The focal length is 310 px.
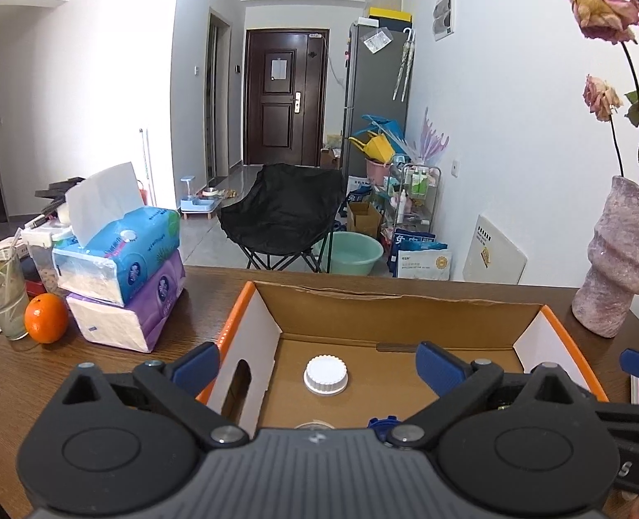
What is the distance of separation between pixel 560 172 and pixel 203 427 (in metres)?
1.084

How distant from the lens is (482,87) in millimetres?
1180

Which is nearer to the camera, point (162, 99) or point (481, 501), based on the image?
point (481, 501)

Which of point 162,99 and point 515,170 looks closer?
point 515,170

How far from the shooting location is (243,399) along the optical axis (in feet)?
0.714

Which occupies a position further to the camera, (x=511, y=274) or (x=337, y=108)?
(x=337, y=108)

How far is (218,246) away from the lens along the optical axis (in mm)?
2166

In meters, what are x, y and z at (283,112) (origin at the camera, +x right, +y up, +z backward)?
(-0.509, 2.102, -4.057)

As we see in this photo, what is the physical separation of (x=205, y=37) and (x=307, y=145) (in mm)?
2226

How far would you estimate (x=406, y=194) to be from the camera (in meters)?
1.781

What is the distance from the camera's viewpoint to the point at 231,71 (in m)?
3.297

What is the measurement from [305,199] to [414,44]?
76.48 inches

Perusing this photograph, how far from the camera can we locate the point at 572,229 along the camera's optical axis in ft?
2.255

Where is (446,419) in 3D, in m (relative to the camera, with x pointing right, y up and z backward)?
(0.031, -0.038, -0.063)

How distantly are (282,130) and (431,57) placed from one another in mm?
2773

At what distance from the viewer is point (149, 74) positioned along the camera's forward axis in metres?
1.883

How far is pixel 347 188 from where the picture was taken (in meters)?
2.763
